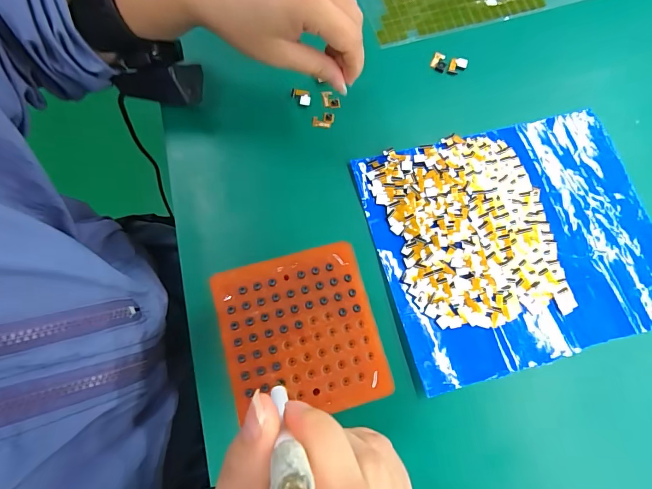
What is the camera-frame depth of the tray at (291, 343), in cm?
20.4
